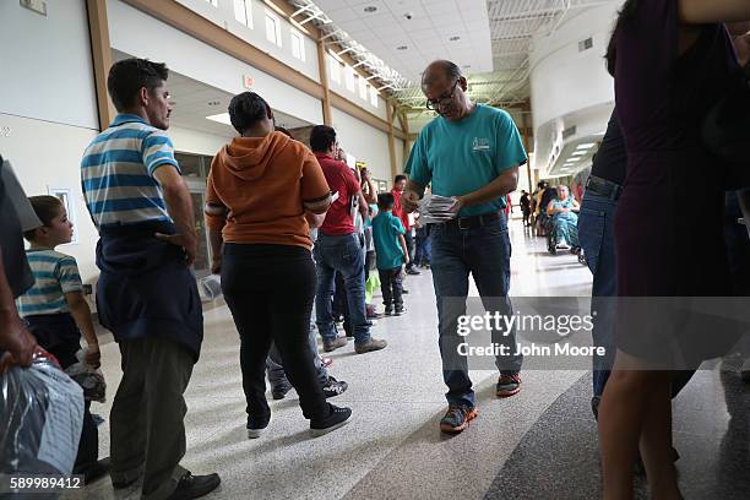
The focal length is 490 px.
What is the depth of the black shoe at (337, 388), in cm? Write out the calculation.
Opposite edges: (323, 386), (348, 386)
True span across the line of sight ~ 13.5 cm
Span in the image = 348 - 323 = 25 px
Depth = focal length * true span / span in the image = 490 * 13.5 / 25 = 264.6 cm
